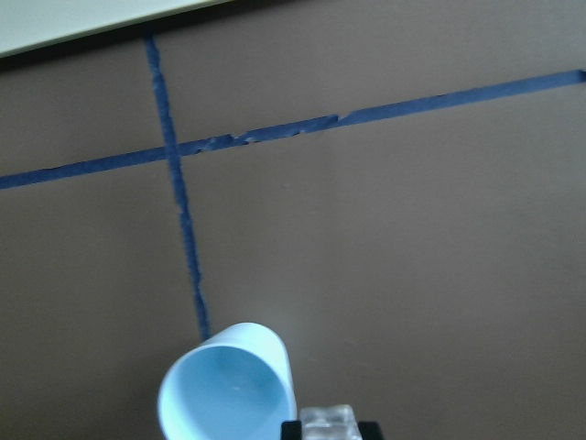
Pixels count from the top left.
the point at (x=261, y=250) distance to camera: 31.8 cm
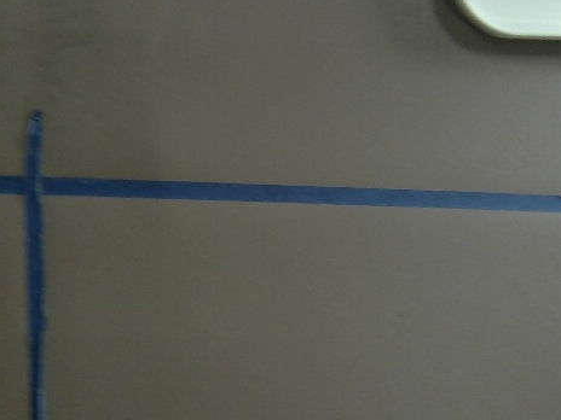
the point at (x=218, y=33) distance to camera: 30.9 cm
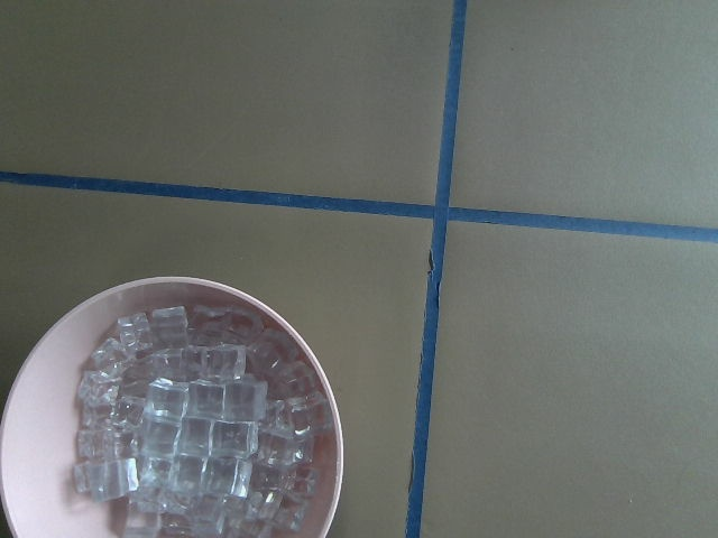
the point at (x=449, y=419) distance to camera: 38.2 cm
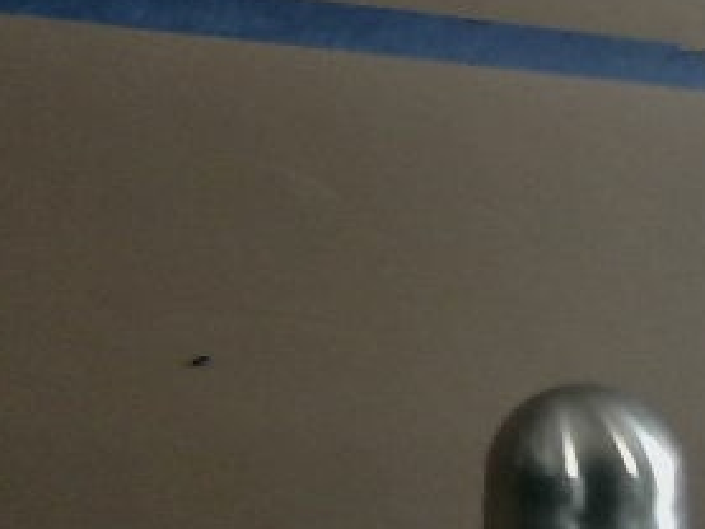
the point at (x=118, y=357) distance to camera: 22.9 cm
